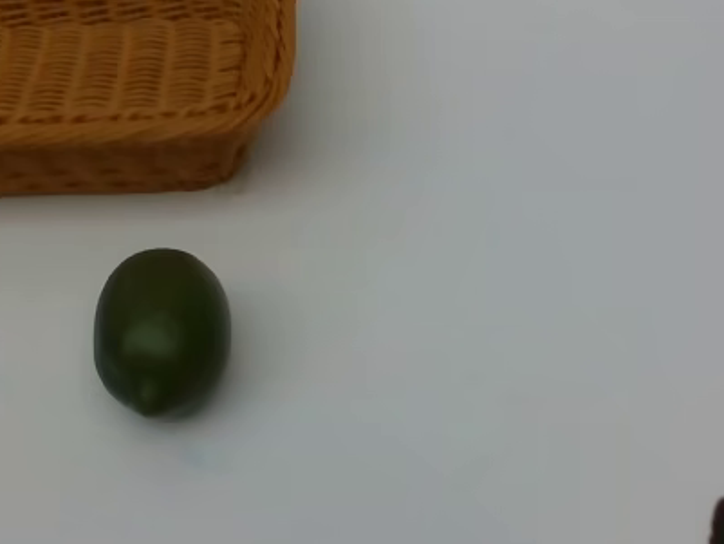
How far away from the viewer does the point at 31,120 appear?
18.63 inches

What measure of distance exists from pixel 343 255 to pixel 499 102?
0.441 feet

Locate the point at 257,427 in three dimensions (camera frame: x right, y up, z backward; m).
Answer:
(-0.042, -0.063, -0.439)

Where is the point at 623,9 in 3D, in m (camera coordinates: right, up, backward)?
(0.146, 0.146, -0.626)

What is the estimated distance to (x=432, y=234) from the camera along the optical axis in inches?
20.14

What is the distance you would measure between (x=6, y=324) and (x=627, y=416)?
270mm

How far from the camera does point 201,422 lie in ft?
1.450

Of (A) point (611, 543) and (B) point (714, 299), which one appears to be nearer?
(A) point (611, 543)

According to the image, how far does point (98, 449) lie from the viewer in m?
0.434

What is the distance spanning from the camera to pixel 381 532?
0.406 meters

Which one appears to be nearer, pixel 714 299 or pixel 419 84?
pixel 714 299

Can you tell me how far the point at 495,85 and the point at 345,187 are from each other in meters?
0.108

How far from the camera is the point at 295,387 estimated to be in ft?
1.485

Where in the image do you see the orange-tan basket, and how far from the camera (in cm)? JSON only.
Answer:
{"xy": [4, 82], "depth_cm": 60.9}

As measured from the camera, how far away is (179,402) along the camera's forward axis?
0.419m

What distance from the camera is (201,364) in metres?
0.419

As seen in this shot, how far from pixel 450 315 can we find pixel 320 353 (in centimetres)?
6.0

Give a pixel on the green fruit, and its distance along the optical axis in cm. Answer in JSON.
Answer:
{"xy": [161, 329], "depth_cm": 41.1}

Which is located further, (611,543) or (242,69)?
(242,69)
